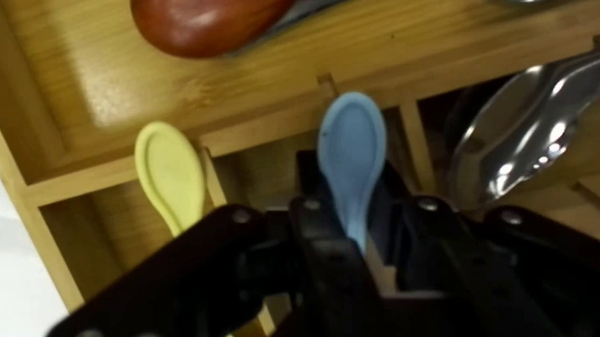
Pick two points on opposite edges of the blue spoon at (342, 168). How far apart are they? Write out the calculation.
Physical size ≈ 1.7 cm
Edges: (319, 164), (379, 176)
Size in pixels = √((379 − 319)² + (176 − 164)²) = 61 px
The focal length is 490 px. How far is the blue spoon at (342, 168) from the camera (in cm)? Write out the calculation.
Distance = focal length × physical size / size in pixels = 490 × 1.7 / 61 = 13.7 cm
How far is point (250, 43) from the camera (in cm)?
16.3
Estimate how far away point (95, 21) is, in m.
0.167
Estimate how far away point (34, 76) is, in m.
0.175
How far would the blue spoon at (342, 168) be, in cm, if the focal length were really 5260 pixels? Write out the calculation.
Distance = focal length × physical size / size in pixels = 5260 × 1.7 / 61 = 146.6 cm
